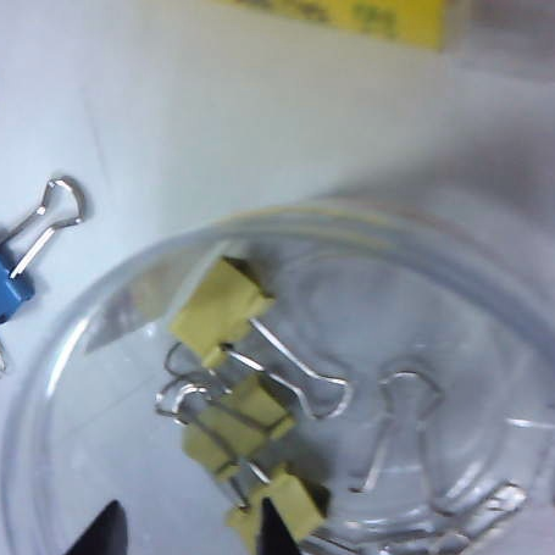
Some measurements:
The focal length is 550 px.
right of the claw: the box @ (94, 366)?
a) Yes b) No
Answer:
b
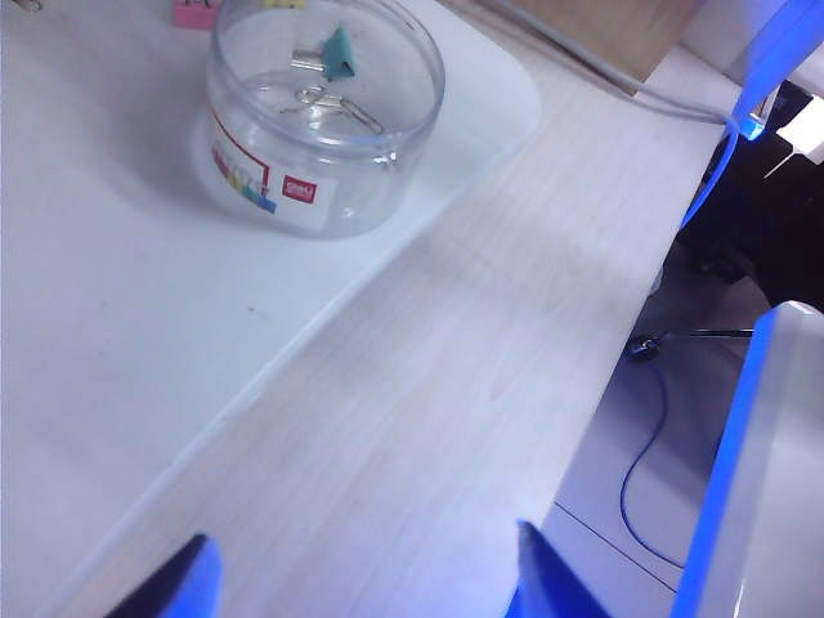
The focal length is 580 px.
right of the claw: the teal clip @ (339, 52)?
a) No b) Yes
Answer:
a
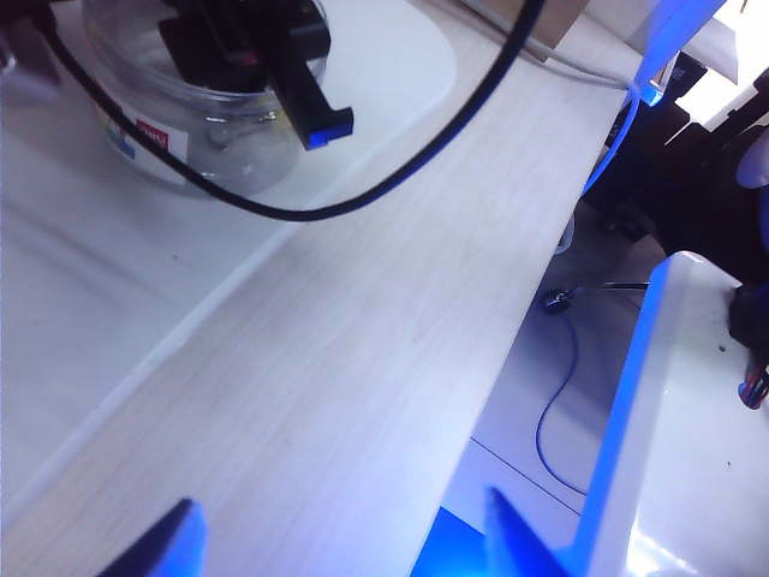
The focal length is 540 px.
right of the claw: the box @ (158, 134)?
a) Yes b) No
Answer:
b
